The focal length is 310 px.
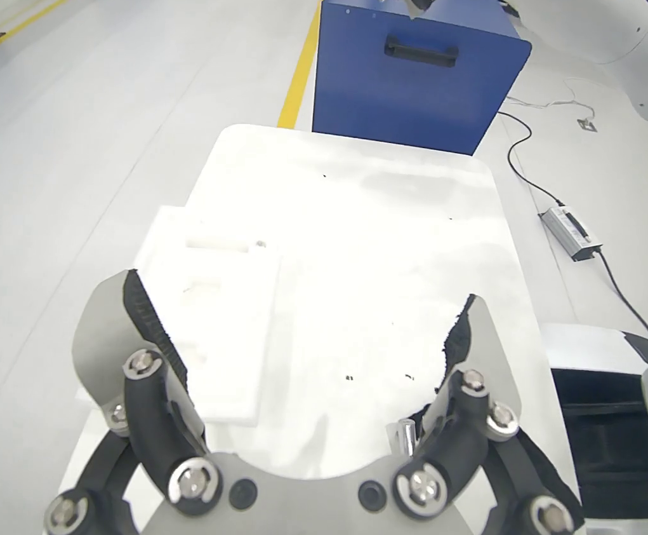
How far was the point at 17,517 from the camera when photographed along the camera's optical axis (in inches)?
26.15

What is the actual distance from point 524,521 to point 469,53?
0.750 metres

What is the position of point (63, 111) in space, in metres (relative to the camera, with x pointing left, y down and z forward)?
(1.496, -0.901, 1.626)

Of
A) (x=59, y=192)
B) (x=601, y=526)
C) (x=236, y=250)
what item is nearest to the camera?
(x=236, y=250)

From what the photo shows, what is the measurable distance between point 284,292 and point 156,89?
2.015 m

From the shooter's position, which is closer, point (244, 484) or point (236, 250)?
point (244, 484)

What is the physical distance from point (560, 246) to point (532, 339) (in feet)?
4.246

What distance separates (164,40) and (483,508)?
3044 millimetres

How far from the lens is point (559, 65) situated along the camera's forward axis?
2735 mm

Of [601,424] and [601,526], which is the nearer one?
[601,526]

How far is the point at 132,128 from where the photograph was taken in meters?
1.591

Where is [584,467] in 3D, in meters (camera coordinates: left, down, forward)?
(-0.595, 0.453, 0.645)

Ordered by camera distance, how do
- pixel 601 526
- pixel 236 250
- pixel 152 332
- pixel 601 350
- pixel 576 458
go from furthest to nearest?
1. pixel 601 350
2. pixel 576 458
3. pixel 601 526
4. pixel 236 250
5. pixel 152 332

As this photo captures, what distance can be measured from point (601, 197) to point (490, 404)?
225.6cm

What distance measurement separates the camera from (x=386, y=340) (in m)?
0.430

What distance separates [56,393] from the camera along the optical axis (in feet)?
2.800

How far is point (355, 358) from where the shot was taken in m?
0.409

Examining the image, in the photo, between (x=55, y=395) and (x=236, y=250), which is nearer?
(x=236, y=250)

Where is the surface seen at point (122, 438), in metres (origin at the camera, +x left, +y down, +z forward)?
(0.056, 0.048, 0.078)

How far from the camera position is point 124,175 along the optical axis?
139.1 centimetres

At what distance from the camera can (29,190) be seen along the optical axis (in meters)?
1.285

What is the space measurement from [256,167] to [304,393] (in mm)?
442

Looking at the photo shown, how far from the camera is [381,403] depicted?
14.94 inches
